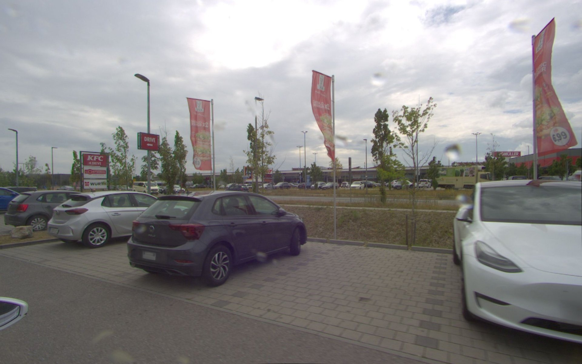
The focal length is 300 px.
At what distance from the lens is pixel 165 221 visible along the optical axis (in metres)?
4.43

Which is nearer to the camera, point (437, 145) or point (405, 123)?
point (437, 145)

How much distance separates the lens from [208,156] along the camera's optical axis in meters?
17.5

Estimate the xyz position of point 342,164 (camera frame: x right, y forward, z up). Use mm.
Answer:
(7479, 43579, 3200)

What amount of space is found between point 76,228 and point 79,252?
655 millimetres

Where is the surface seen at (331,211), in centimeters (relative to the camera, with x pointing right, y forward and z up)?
(227, 1682, -133)

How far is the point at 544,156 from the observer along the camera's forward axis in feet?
33.0

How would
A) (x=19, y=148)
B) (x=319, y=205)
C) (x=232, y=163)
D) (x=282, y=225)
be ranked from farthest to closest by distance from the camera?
(x=232, y=163), (x=19, y=148), (x=319, y=205), (x=282, y=225)

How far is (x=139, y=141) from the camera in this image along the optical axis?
39.8 ft

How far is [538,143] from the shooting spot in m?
10.2

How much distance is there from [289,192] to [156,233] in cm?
3711

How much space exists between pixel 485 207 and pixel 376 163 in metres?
16.8

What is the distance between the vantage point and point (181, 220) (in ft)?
14.1

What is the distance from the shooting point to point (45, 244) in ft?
26.5

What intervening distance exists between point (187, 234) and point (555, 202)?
5594 mm

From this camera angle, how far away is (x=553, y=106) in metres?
9.20

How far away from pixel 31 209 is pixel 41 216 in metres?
0.50

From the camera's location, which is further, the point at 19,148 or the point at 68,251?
the point at 19,148

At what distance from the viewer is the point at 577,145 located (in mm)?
8915

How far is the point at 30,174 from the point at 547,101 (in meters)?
50.7

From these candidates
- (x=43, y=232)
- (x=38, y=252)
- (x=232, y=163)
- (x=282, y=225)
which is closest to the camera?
(x=282, y=225)

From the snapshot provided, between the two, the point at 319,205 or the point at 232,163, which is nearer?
the point at 319,205

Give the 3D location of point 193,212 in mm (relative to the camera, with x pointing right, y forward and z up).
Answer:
(-1470, 4488, -367)
